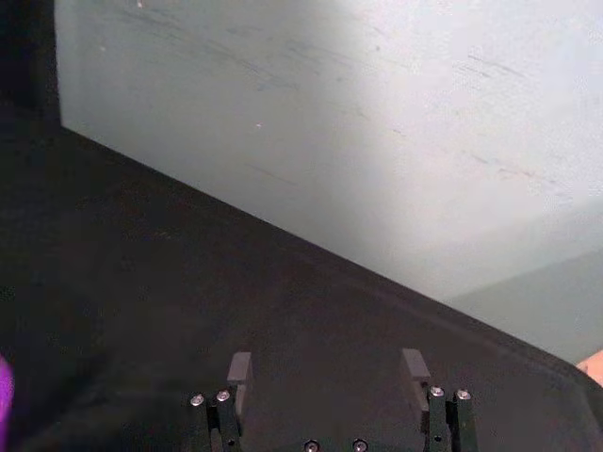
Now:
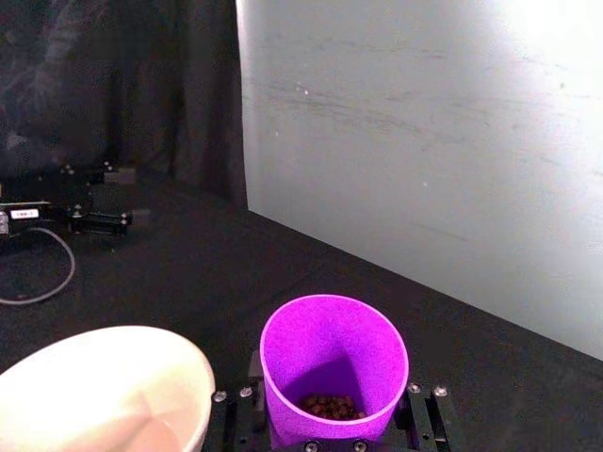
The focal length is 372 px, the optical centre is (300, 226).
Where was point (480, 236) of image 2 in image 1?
[303, 181]
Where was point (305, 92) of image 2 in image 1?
[139, 5]
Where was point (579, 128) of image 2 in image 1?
[387, 89]
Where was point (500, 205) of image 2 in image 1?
[322, 153]
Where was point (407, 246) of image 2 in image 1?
[238, 187]
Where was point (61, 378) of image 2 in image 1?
out of view
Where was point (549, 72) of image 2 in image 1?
[369, 33]
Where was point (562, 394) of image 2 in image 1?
[337, 297]
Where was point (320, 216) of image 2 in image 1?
[151, 150]
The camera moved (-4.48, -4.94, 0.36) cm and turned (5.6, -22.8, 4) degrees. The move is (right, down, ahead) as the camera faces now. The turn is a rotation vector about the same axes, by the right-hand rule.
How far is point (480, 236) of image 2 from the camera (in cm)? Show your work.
Same point in image 1: (303, 181)
Lens distortion: small
With the camera's turn undone = (303, 181) rotated by (-5.6, 22.8, -4) degrees = (457, 210)
Parallax in y = 210 - 236 = -26 px
Pixels from centre = 210 - 226 = -16 px
Depth = (focal length × move down - pixels from centre × move ahead) / parallax = (372 × (-4.94) - (-16) × 0.36) / (-26) = (-1837.68 - (-5.76)) / (-26) = -1831.92 / (-26) = 70.5 cm
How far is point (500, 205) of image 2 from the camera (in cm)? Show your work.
Same point in image 1: (322, 153)
Lens distortion: small
With the camera's turn undone = (322, 153) rotated by (-5.6, 22.8, -4) degrees = (477, 178)
Parallax in y = 178 - 205 = -27 px
Pixels from centre = 178 - 226 = -48 px
Depth = (focal length × move down - pixels from centre × move ahead) / parallax = (372 × (-4.94) - (-48) × 0.36) / (-27) = (-1837.68 - (-17.28)) / (-27) = -1820.4 / (-27) = 67.4 cm
